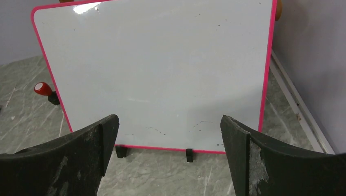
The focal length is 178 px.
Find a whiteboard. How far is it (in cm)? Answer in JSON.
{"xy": [155, 69], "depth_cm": 31.6}
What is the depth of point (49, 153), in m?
0.074
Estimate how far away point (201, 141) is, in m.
0.356
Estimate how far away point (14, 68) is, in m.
0.677
